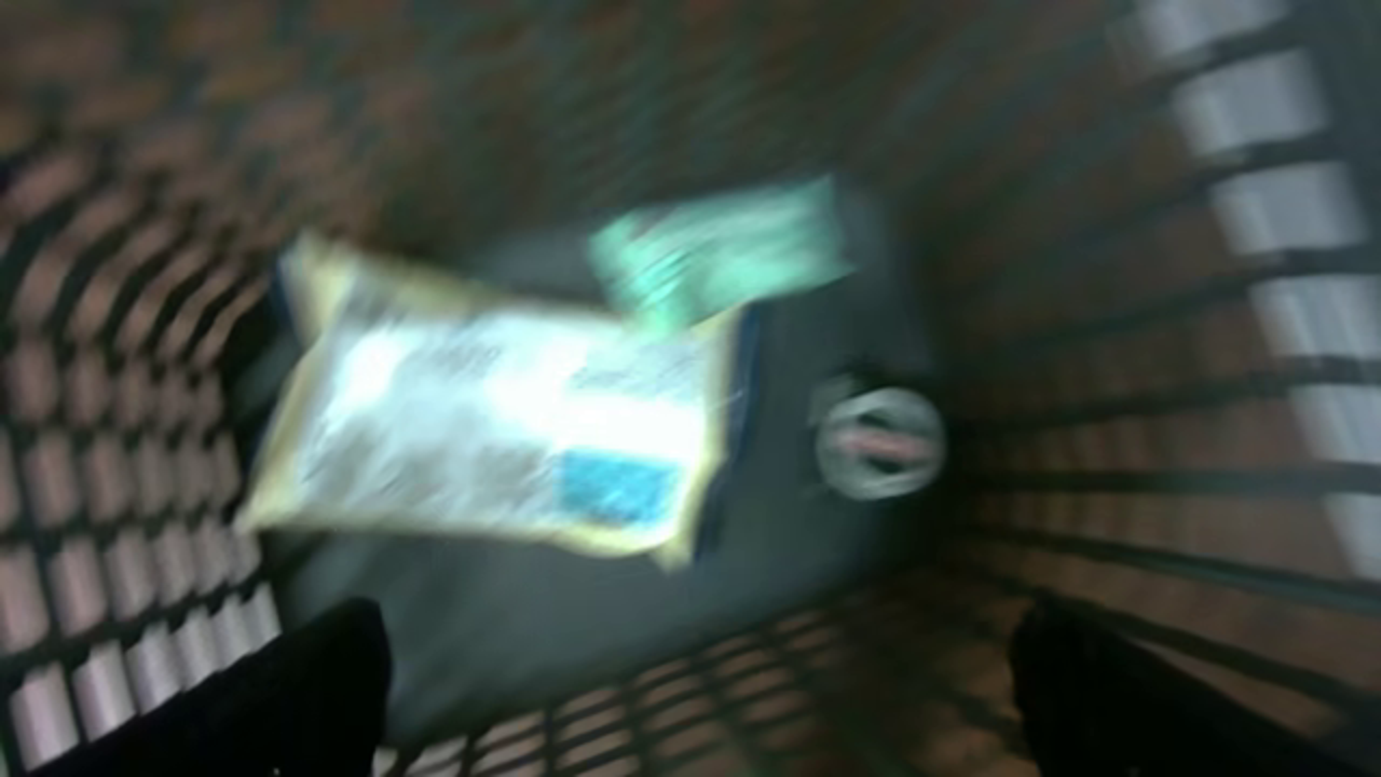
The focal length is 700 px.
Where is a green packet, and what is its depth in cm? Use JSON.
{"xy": [698, 257], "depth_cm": 39.7}
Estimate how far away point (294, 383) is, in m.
0.330
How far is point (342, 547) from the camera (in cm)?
34.1
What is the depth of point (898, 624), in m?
0.319
